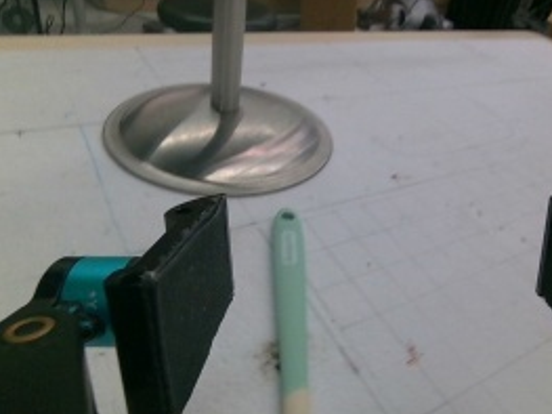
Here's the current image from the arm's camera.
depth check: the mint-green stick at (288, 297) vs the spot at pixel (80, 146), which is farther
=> spot at pixel (80, 146)
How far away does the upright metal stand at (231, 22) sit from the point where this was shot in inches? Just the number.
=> 10.6
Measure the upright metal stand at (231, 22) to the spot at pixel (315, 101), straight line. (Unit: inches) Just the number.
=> 4.9
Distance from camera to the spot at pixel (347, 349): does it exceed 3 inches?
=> yes
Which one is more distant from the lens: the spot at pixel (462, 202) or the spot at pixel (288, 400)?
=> spot at pixel (462, 202)
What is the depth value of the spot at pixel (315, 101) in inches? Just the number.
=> 14.8
